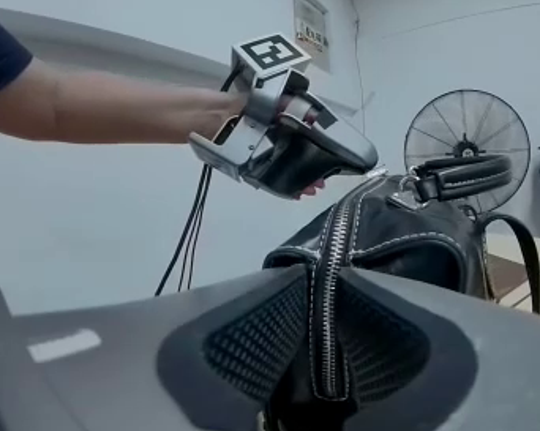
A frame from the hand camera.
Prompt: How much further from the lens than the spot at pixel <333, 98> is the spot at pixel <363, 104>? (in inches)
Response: About 11.2 inches.

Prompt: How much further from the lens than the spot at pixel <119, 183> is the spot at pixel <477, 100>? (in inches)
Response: About 7.4 inches.

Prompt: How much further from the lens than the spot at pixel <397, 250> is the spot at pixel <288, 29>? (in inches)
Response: About 37.1 inches.

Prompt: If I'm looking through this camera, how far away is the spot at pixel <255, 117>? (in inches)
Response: About 8.2 inches.

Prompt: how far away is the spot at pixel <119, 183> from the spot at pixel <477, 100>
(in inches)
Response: About 70.8 inches.

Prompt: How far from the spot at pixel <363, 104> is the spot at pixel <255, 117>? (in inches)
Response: About 74.6 inches.

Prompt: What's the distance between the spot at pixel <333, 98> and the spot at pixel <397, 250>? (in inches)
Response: About 62.7 inches.

